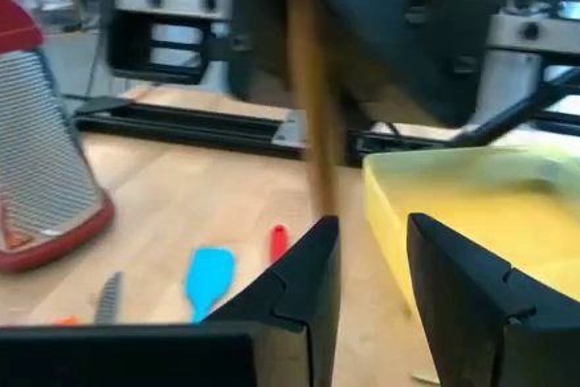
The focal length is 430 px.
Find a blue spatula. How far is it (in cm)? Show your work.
Pixel: (209, 276)
Endpoints: (185, 280), (231, 288)
Size in pixels = √((231 − 185)² + (288 − 280)²) = 47 px
True size ≈ 4.2 cm
Depth = focal length × true size / size in pixels = 430 × 4.2 / 47 = 38.4 cm
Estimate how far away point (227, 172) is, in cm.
53.8
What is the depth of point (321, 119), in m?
0.09
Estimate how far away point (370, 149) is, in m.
0.59
